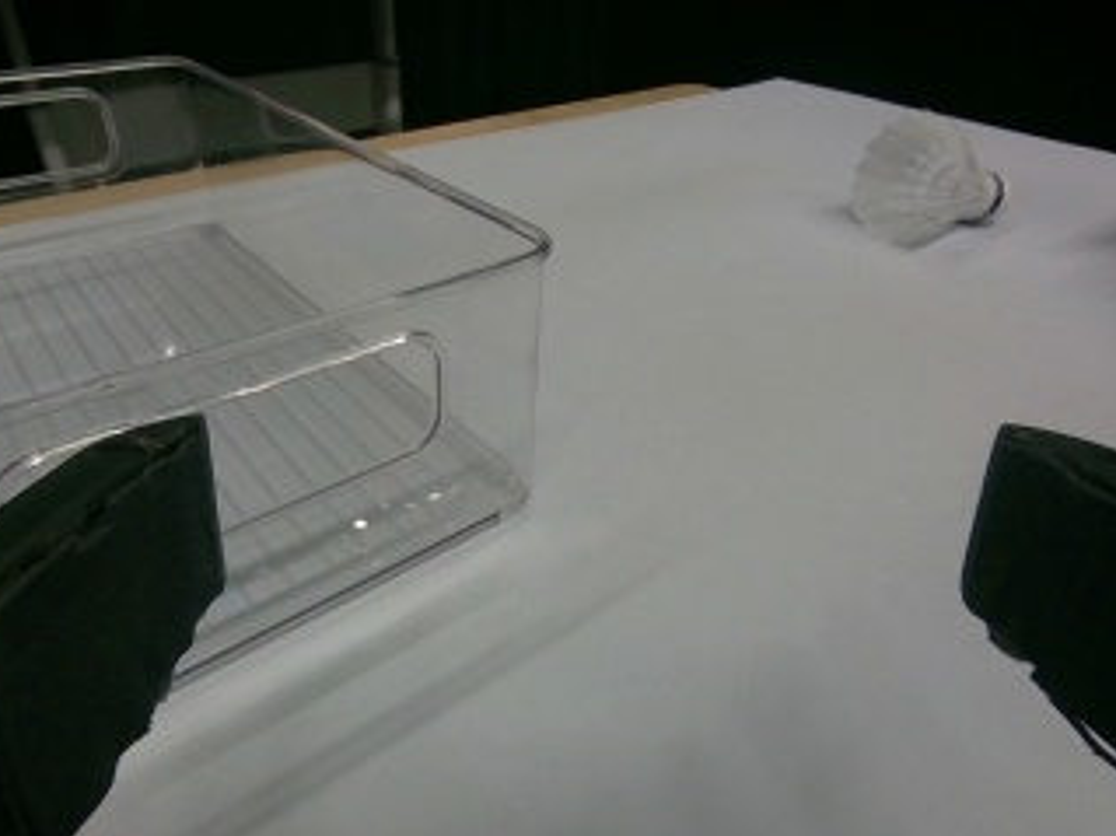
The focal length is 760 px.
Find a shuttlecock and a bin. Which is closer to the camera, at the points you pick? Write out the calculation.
Shuttlecock: pixel (921, 180), depth ≈ 38.7 cm
Bin: pixel (131, 334), depth ≈ 28.6 cm
Comparison: 28.6 < 38.7
Answer: bin
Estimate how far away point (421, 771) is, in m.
0.154
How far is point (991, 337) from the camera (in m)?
0.306
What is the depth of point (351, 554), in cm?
17.8
